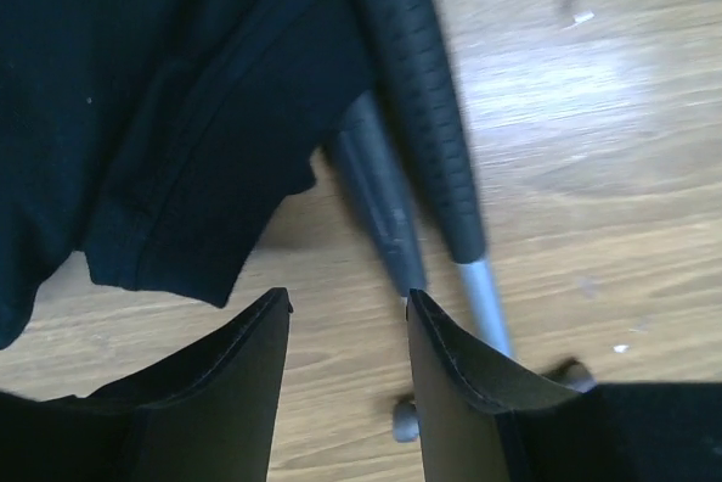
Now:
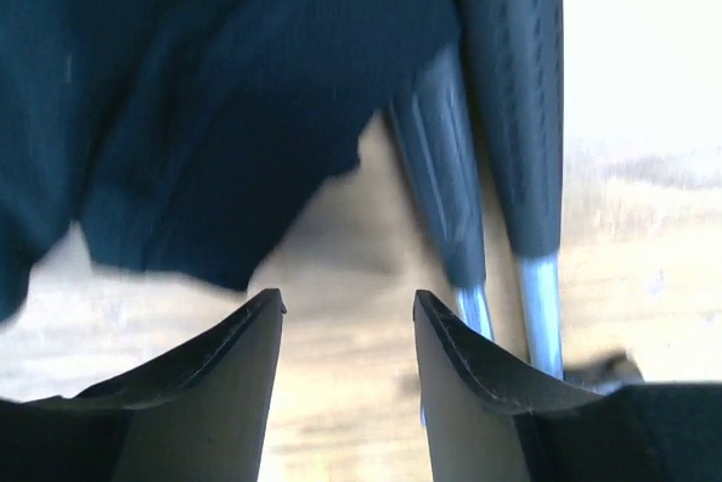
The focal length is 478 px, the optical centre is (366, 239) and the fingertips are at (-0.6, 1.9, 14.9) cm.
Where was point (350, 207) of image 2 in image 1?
[301, 229]
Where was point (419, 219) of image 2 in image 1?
[363, 234]
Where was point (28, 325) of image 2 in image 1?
[23, 360]
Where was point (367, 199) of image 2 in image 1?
[314, 218]
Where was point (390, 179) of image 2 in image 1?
[332, 199]
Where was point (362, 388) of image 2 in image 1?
[338, 410]
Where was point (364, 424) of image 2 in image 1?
[342, 450]
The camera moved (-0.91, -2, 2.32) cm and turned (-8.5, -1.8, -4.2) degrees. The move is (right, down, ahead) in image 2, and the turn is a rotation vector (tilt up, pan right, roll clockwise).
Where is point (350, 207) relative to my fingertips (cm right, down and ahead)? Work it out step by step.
Same point in image 1: (301, 229)
Lens distortion: small
Without the rotation = (301, 229) rotated by (8.5, 1.8, 4.2) degrees = (319, 153)
Disparity in y = 153 − 207 = -54 px
Pixels from centre = 153 − 239 = -86 px
Depth = (focal length × move down − pixels from centre × move ahead) ÷ disparity = (478 × (-2) − (-86) × 2.32) ÷ (-54) = (-956 − (-199.52)) ÷ (-54) = -756.48 ÷ (-54) = 14.0 cm
Right of the camera = (x − centre x) × depth ÷ focal length = (350 − 366) × 14.0 ÷ 478 = -0.5 cm
Down from the camera = (y − centre y) × depth ÷ focal length = (207 − 239) × 14.0 ÷ 478 = -0.9 cm
Offset = (right, down, depth) − fingertips = (-0.5, -0.9, 14.0) − (-0.6, 1.9, 14.9) = (0.1, -2.8, -0.9) cm
Between the fingers? no
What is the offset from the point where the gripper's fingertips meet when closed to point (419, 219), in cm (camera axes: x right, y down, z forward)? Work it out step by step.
Same point in image 1: (363, 234)
Lens distortion: small
Without the rotation = (363, 234) rotated by (8.5, 1.8, 4.2) degrees = (381, 163)
Disparity in y = 163 − 219 = -56 px
Pixels from centre = 163 − 239 = -76 px
Depth = (focal length × move down − pixels from centre × move ahead) ÷ disparity = (478 × (-2) − (-76) × 2.32) ÷ (-56) = (-956 − (-176.32)) ÷ (-56) = -779.68 ÷ (-56) = 13.9 cm
Right of the camera = (x − centre x) × depth ÷ focal length = (419 − 366) × 13.9 ÷ 478 = 1.5 cm
Down from the camera = (y − centre y) × depth ÷ focal length = (219 − 239) × 13.9 ÷ 478 = -0.6 cm
Offset = (right, down, depth) − fingertips = (1.5, -0.6, 13.9) − (-0.6, 1.9, 14.9) = (2.1, -2.5, -1.0) cm
Between the fingers? no
